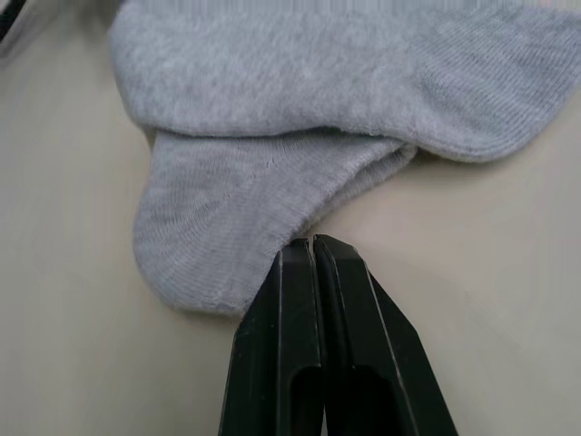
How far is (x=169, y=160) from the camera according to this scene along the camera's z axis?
0.400 ft

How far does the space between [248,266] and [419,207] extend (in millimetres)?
49

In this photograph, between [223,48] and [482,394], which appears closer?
[482,394]

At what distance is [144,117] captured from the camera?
12.9cm

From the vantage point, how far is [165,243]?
0.367 ft

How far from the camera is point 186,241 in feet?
0.363

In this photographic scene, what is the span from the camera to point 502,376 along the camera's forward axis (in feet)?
0.263

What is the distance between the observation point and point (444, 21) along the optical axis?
106 millimetres

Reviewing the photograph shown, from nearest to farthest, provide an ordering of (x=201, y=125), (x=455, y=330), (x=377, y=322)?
1. (x=377, y=322)
2. (x=455, y=330)
3. (x=201, y=125)

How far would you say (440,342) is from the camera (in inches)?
3.43

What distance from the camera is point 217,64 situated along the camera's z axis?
0.412 feet

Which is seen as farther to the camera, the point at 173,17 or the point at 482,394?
the point at 173,17

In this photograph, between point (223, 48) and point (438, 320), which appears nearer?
point (438, 320)

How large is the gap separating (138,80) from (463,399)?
14.3 centimetres

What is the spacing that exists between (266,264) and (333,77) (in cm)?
5.7

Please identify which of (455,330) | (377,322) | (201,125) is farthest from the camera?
(201,125)

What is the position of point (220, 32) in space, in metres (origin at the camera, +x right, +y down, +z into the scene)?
(-0.025, -0.068, 0.131)

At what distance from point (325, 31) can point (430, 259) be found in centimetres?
7.7

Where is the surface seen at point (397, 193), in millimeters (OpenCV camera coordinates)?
(29, -6, 97)

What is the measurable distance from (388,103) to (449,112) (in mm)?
16

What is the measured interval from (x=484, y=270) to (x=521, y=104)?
0.146 ft

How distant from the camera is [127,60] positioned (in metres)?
0.136

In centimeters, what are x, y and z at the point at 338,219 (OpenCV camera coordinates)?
(1.4, 0.1, 9.9)
